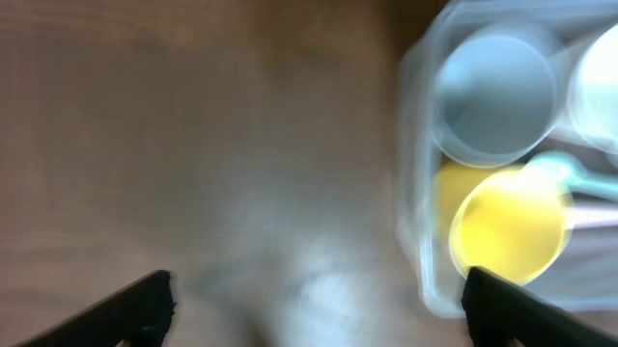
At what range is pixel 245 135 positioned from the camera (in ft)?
0.875

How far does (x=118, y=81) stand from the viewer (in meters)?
0.254

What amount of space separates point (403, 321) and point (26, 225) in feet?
1.184

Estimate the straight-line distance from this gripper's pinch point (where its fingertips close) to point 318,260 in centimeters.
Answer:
20.3

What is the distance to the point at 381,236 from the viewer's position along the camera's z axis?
290mm

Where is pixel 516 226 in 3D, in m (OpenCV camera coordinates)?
(0.144, 0.037, 0.218)

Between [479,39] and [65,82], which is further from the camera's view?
[65,82]

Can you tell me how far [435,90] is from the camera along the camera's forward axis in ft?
0.551

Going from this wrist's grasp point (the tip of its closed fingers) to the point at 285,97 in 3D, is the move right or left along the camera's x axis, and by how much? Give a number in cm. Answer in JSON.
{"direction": "left", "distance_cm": 2.0}

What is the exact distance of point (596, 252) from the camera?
0.978 ft

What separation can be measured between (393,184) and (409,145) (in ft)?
0.134

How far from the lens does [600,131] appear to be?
18.6cm

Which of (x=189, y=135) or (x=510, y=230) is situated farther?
(x=189, y=135)

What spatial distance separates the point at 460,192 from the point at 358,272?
0.136 meters

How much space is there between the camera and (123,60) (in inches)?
9.88

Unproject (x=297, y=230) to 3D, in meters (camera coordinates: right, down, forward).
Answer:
(-0.012, 0.052, 0.286)

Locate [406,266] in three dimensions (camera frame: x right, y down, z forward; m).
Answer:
(0.090, 0.088, 0.297)

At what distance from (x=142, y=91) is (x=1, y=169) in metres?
0.142

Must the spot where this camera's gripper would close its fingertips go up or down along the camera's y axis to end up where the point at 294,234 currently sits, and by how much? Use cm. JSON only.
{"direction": "down", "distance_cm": 2.2}

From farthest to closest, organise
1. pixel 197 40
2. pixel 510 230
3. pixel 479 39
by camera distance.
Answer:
pixel 197 40
pixel 510 230
pixel 479 39

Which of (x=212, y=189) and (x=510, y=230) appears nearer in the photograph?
(x=510, y=230)

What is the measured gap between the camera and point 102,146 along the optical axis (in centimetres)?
26.5

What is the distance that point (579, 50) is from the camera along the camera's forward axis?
0.182 metres

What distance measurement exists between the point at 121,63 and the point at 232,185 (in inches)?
5.24

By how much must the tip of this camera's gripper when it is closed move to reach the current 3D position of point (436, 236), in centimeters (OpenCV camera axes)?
(7.6, 0.4, 9.0)

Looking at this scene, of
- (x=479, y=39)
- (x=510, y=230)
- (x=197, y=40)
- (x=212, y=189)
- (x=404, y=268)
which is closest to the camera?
(x=479, y=39)

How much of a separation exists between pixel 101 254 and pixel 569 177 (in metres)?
0.428
